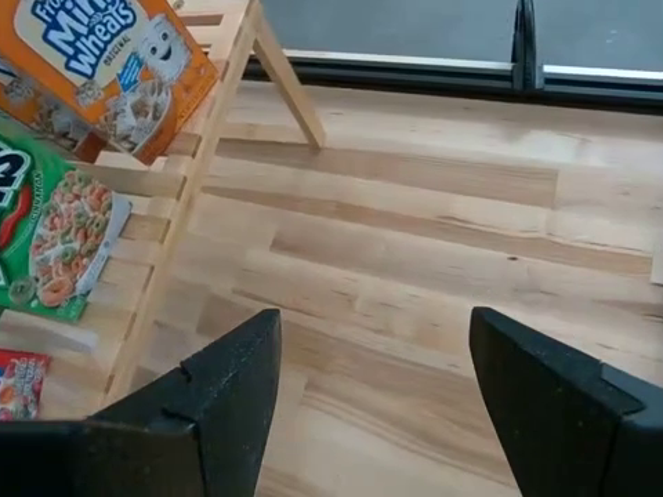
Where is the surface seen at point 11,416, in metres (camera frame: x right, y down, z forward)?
(-0.153, 0.081, 0.215)

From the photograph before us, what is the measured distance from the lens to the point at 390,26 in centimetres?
156.4

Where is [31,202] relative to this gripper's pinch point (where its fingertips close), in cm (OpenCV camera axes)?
(-15.0, -4.0, 9.6)

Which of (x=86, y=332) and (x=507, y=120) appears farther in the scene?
(x=507, y=120)

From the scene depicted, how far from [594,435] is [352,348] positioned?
313 millimetres

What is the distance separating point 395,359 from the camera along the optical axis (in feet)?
1.17

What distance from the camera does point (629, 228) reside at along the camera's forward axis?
1.115 ft

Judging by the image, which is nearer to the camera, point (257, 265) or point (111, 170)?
point (111, 170)

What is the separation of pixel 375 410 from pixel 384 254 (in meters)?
0.13

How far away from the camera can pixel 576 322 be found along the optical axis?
329 millimetres

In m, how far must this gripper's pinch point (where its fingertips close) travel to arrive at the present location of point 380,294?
0.27

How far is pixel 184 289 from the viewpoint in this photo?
43.4 cm

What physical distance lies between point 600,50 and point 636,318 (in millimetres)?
1287

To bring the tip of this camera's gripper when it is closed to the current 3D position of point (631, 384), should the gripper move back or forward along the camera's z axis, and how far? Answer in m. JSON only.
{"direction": "back", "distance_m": 0.043}

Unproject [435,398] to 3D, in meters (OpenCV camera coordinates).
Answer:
(0.079, 0.114, 0.338)

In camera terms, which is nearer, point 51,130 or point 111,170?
point 51,130

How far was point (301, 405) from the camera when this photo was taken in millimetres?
365

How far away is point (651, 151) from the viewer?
13.95 inches

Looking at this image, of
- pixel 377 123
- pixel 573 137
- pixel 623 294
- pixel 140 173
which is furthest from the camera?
pixel 377 123

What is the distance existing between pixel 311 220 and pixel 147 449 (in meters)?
0.38

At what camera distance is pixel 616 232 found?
0.34m

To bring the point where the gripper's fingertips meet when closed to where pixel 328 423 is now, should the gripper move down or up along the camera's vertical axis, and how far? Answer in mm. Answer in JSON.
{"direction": "down", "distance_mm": 120}

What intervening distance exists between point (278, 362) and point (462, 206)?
1.034 ft

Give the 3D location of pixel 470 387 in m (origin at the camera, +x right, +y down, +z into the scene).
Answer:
(0.104, 0.104, 0.334)

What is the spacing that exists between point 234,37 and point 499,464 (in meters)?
0.34

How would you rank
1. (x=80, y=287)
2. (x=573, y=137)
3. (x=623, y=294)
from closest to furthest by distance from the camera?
(x=80, y=287) → (x=623, y=294) → (x=573, y=137)

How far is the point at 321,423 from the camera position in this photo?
356mm
